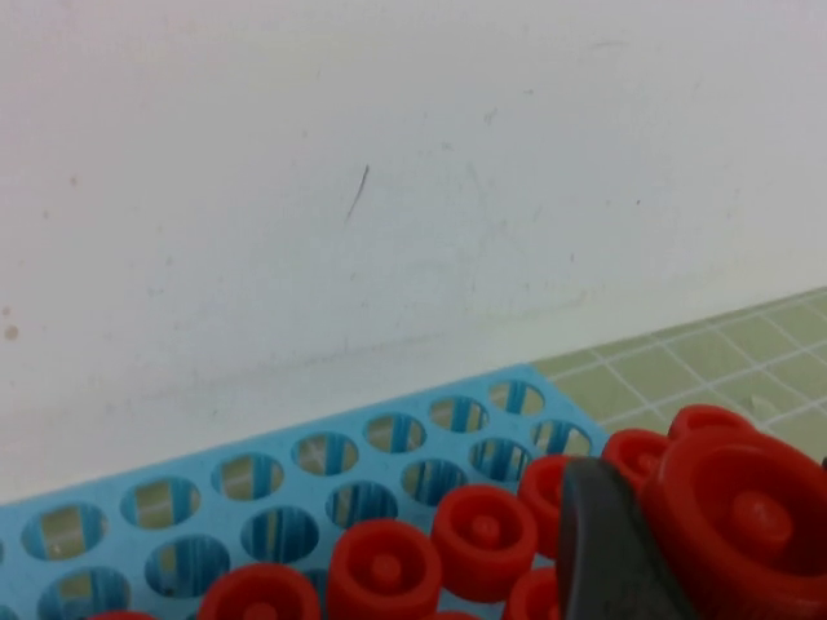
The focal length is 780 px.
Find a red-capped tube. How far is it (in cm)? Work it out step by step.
Location: (483, 535)
Edges: (433, 543), (536, 543)
Size in pixels = 536 − 433 = 103 px
Physical size ≈ 2.7 cm
Distance from the camera = focal length × physical size ÷ size in pixels = 780 × 2.7 ÷ 103 = 20.4 cm
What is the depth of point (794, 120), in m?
0.46
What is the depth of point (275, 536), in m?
0.28
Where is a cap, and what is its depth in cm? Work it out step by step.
Location: (260, 590)
Edges: (207, 591), (315, 591)
Size in pixels = 315 − 207 = 108 px
Physical size ≈ 2.5 cm
Distance from the camera = focal length × physical size ÷ size in pixels = 780 × 2.5 ÷ 108 = 18.1 cm
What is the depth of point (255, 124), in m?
0.30
